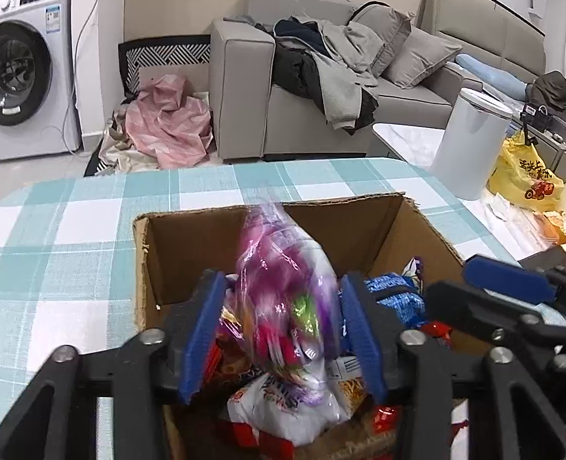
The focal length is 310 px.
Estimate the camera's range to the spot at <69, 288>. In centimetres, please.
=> Approx. 24.2 cm.
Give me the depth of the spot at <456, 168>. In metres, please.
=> Approx. 0.614 m.
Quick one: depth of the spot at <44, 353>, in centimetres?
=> Approx. 18.8 cm.
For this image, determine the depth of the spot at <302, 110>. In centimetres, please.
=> Approx. 116.8 cm.
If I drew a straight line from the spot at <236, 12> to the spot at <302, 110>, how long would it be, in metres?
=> Approx. 0.854 m.
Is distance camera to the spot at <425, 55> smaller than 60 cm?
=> No.
